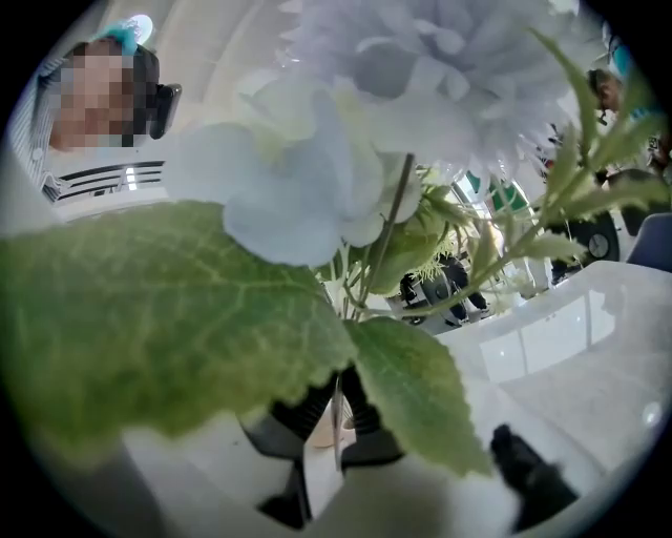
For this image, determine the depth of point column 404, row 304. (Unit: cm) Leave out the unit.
296
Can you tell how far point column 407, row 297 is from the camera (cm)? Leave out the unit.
279
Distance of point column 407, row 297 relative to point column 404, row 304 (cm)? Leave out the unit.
23
